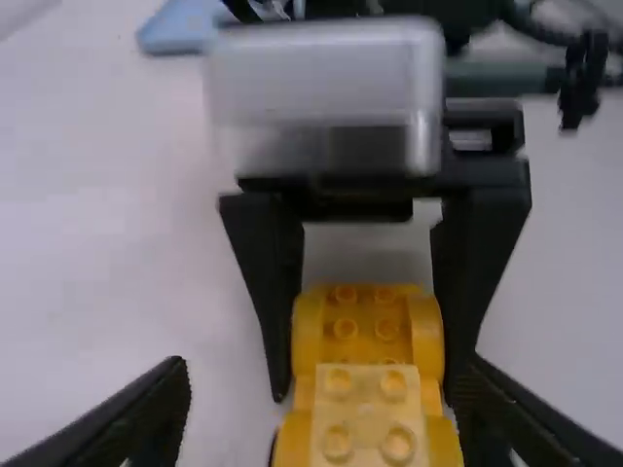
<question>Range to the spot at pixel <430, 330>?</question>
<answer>0.126 m.</answer>
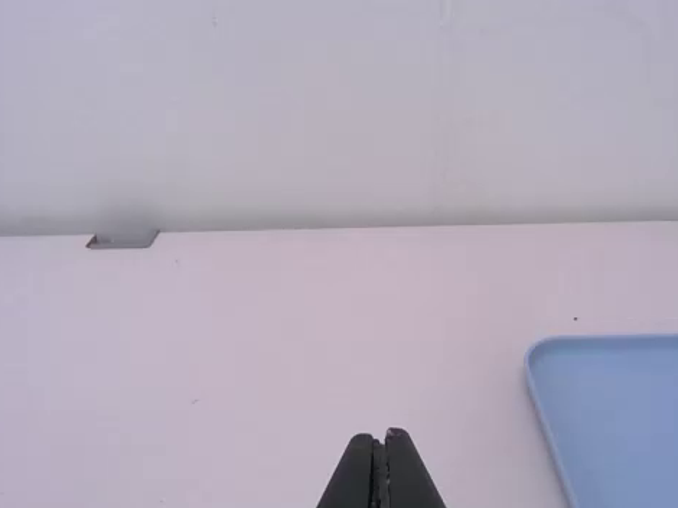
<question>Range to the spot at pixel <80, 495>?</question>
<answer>0.323 m.</answer>
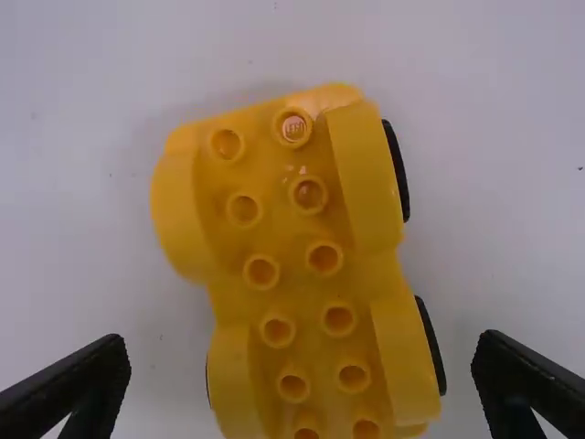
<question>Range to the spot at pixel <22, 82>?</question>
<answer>0.111 m.</answer>
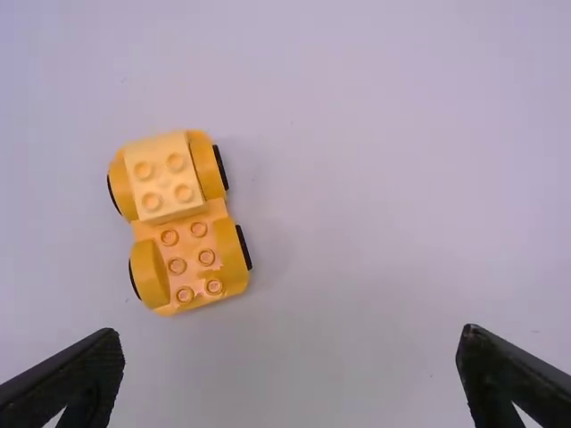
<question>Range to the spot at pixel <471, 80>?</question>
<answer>0.244 m.</answer>
